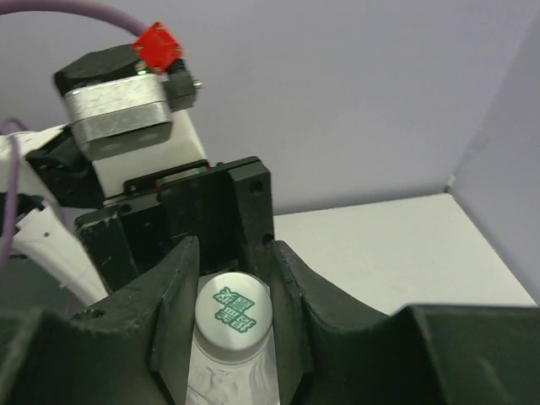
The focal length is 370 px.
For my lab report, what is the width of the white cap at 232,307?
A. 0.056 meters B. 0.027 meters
B
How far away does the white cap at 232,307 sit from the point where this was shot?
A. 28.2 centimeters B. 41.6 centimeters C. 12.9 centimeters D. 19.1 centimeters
C
